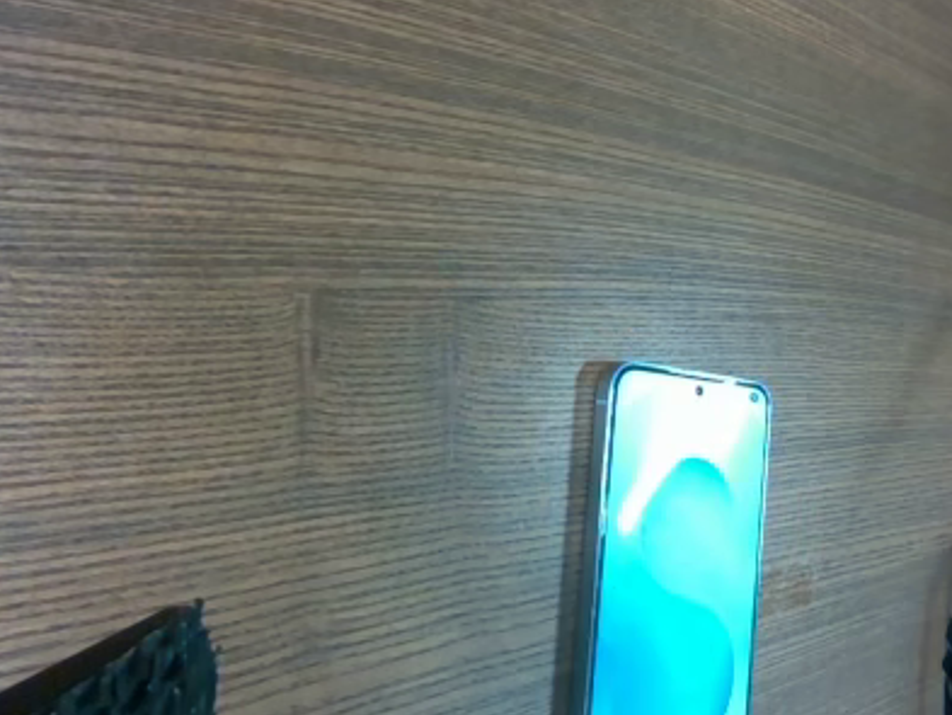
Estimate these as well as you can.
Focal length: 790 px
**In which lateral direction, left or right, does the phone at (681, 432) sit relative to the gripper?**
right

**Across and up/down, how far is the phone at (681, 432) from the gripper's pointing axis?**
27 mm to the right; 48 mm down

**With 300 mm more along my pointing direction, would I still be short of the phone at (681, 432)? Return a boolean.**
false

